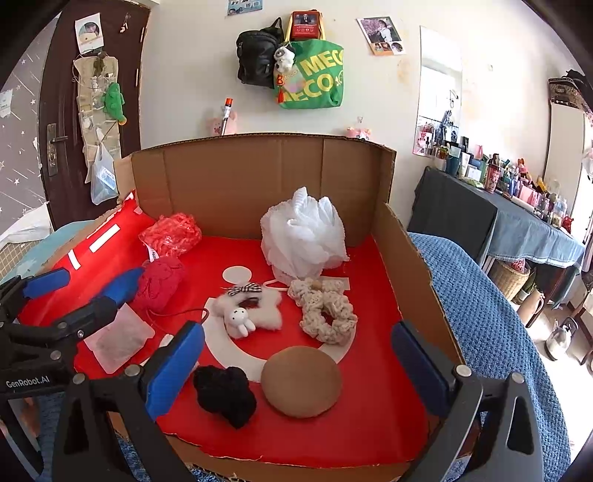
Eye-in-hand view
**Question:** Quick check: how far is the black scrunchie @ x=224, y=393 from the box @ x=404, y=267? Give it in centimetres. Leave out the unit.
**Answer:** 15.5

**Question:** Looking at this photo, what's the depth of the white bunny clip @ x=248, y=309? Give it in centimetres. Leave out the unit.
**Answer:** 18.0

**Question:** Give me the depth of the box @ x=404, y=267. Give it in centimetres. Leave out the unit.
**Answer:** 16.7

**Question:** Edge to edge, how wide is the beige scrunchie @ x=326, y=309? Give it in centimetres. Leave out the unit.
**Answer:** 4.1

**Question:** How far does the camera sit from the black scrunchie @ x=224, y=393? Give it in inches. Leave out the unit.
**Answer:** 4.1

